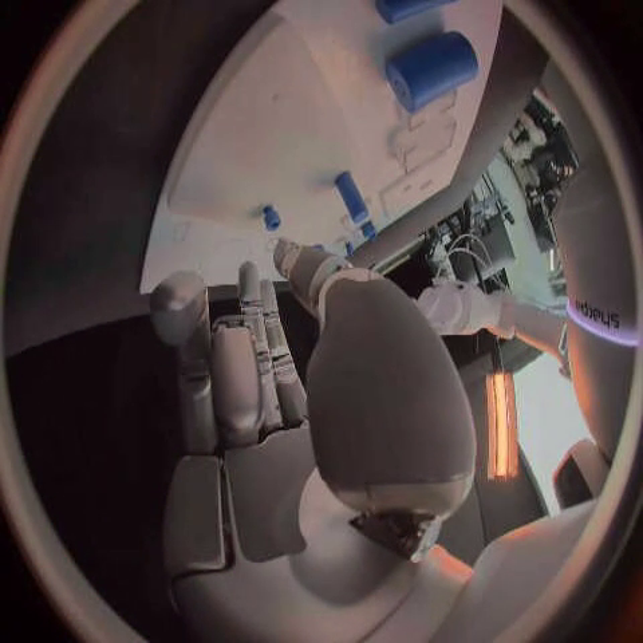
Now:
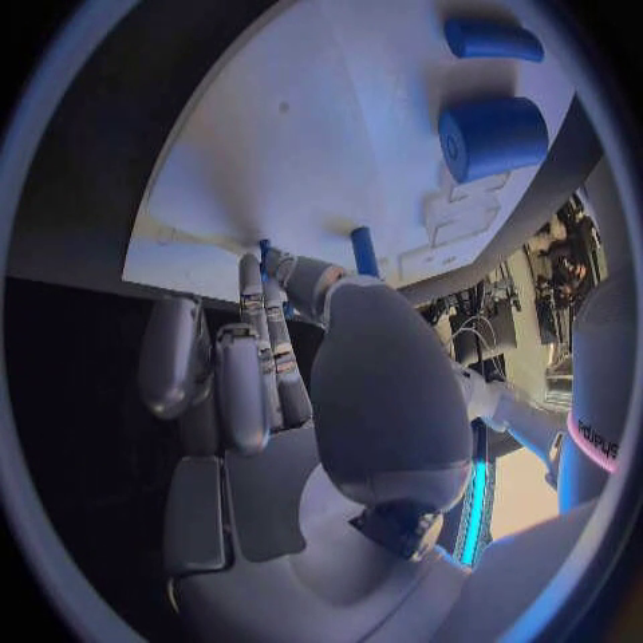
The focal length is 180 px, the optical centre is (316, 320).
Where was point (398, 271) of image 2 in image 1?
[382, 207]
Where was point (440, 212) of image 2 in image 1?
[405, 141]
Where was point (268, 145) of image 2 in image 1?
[264, 128]
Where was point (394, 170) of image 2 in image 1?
[360, 119]
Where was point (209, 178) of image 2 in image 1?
[221, 166]
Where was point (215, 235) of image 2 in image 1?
[226, 215]
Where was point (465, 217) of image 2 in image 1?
[428, 139]
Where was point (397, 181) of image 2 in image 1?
[363, 127]
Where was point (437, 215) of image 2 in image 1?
[403, 144]
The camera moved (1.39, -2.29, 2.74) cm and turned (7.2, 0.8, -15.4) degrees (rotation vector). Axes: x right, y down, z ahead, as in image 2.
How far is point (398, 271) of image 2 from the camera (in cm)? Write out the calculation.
Same point in image 1: (382, 207)
Lens distortion: too large to triangulate
Depth by eye ≈ 24.9 cm
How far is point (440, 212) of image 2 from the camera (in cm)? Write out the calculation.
Same point in image 1: (405, 141)
Lens distortion: too large to triangulate
Depth by eye ≈ 11.6 cm
